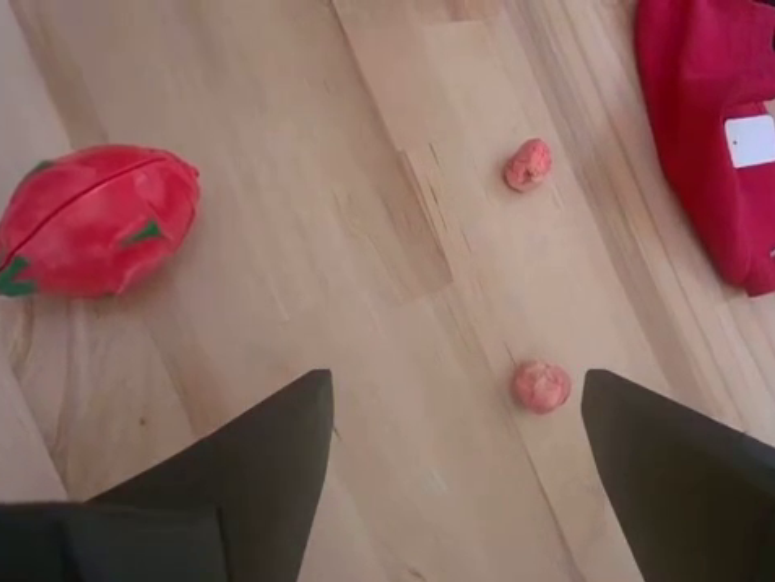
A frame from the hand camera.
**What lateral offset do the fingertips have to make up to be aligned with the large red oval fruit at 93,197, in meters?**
0.113 left

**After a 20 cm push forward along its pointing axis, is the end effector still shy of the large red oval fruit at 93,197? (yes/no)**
No.

